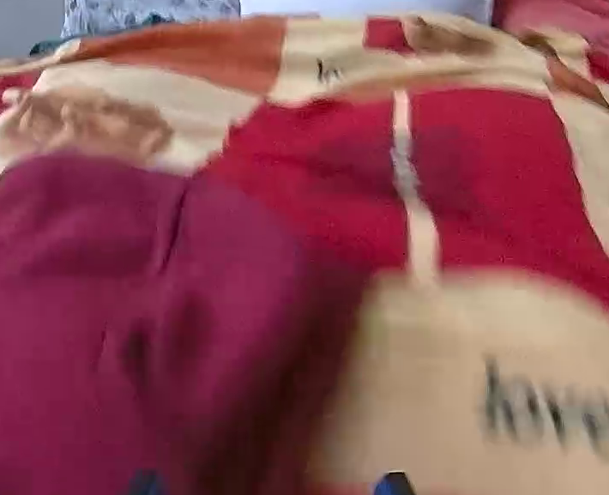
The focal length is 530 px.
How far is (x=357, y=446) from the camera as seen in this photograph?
0.592 ft

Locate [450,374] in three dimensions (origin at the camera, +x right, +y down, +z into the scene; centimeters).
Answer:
(5.7, 4.7, 19.4)

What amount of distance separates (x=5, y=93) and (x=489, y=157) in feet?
1.455

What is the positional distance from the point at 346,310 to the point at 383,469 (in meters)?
0.066

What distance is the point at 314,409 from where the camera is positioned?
0.608ft

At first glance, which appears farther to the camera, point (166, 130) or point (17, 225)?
point (166, 130)

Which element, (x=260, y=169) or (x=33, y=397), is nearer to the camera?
(x=33, y=397)

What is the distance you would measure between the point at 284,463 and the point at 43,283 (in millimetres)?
127

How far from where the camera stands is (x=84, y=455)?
134 mm

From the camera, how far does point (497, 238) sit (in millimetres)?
231

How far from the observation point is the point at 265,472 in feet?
0.526

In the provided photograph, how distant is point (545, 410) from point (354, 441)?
7.5 cm

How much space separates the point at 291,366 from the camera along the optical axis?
0.594 feet

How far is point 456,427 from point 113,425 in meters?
0.120

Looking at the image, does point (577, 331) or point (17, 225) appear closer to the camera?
point (577, 331)

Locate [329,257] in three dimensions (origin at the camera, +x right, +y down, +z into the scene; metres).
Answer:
(0.011, 0.004, 0.232)

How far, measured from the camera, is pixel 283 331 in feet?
0.576

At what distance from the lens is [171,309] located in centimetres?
17.8

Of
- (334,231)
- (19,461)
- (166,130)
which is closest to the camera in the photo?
(19,461)

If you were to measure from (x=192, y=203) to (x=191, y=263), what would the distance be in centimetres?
3.8

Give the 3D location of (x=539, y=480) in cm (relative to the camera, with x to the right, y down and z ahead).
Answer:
(8.5, 7.9, 16.1)

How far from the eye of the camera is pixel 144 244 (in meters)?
0.223

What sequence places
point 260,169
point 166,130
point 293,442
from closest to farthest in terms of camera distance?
1. point 293,442
2. point 260,169
3. point 166,130
